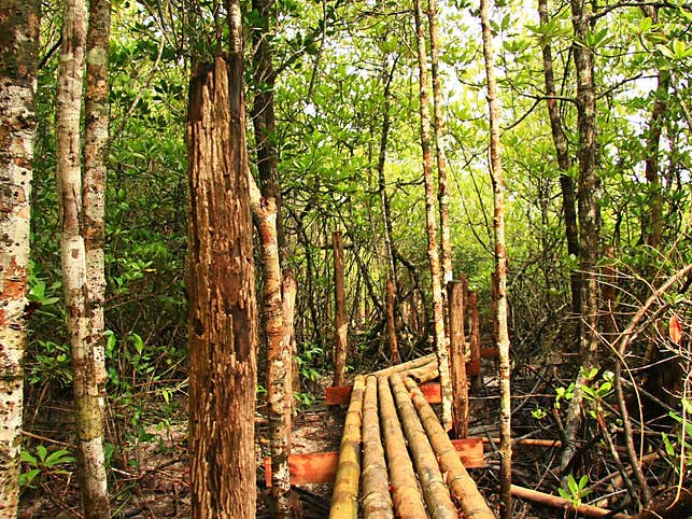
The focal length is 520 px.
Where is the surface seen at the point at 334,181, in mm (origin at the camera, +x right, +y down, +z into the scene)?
(-154, -1052, 7174)

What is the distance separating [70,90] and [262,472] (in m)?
3.59

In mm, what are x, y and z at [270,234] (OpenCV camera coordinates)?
(-391, -129, 2751)

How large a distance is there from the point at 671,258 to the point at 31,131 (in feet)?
20.4

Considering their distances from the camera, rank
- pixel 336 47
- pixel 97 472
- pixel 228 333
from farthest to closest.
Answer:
1. pixel 336 47
2. pixel 97 472
3. pixel 228 333

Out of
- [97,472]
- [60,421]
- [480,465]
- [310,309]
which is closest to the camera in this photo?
[97,472]

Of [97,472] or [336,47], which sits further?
[336,47]

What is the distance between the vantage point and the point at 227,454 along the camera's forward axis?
155cm

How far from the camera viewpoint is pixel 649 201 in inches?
238

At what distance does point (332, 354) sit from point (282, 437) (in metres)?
7.66

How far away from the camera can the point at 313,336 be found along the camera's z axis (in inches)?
410

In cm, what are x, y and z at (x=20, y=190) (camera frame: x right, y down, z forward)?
(-116, -24, 192)

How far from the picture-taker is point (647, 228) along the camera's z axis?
6488 mm

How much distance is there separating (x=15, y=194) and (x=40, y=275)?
11.3 feet

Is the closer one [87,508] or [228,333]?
[228,333]

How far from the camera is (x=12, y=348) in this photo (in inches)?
73.6

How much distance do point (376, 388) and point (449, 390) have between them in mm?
1431

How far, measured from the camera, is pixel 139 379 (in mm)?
5314

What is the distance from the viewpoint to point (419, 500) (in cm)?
284

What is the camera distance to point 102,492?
8.87 feet

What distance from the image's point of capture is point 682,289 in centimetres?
266

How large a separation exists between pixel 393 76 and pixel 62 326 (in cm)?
680

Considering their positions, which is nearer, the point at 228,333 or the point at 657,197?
the point at 228,333
